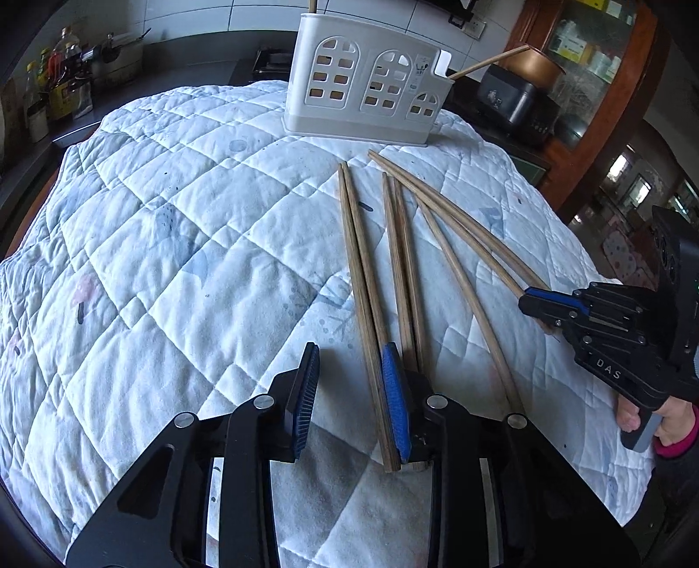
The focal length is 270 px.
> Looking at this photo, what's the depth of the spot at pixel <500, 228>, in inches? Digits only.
10.1
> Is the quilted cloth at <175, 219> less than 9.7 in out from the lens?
yes
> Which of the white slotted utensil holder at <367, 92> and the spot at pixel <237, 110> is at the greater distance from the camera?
spot at pixel <237, 110>
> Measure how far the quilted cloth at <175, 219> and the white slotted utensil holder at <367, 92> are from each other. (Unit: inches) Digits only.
9.0
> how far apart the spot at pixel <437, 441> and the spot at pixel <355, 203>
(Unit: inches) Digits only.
6.9
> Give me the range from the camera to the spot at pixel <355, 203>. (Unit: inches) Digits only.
8.0
